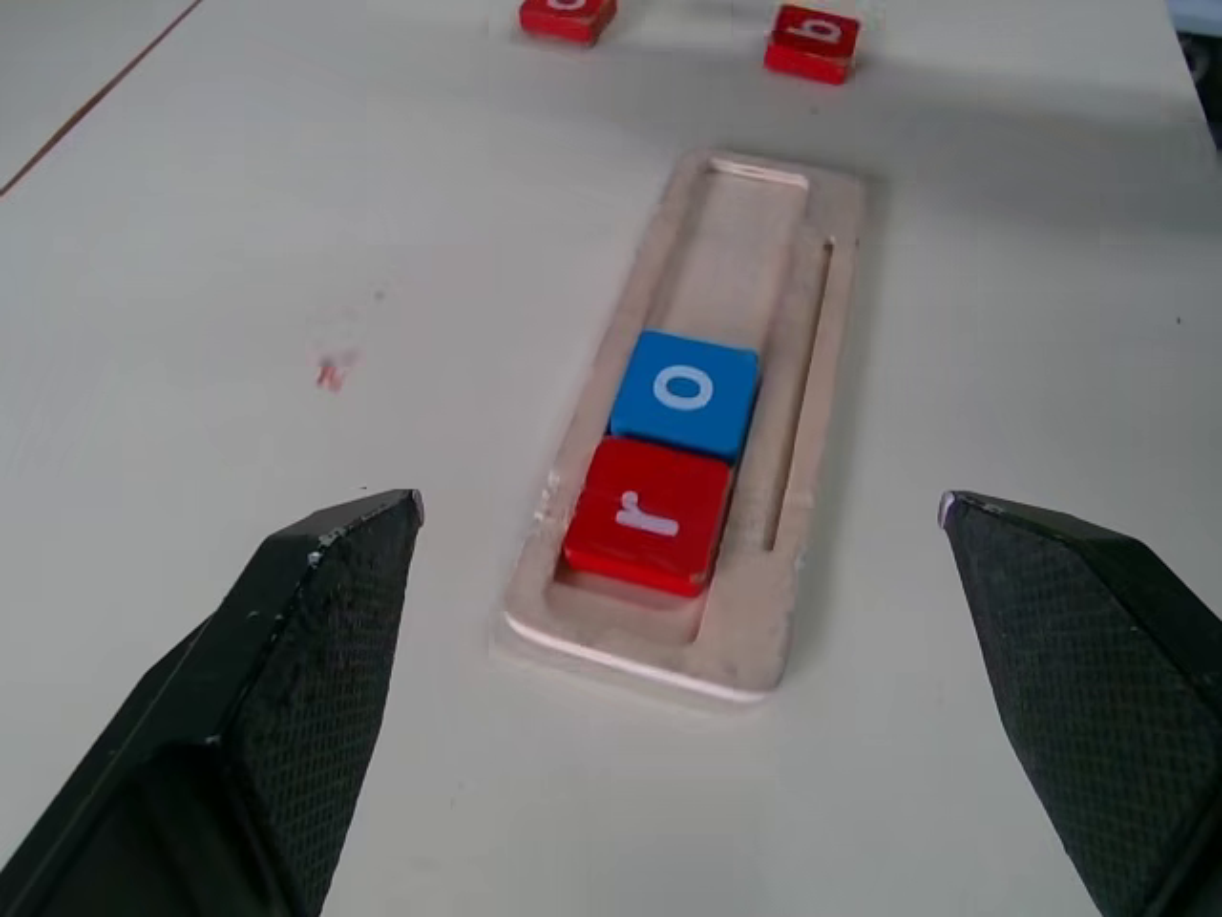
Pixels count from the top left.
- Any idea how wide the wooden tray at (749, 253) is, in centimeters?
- Approximately 6 centimeters.
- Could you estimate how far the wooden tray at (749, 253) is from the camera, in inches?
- Approximately 8 inches.
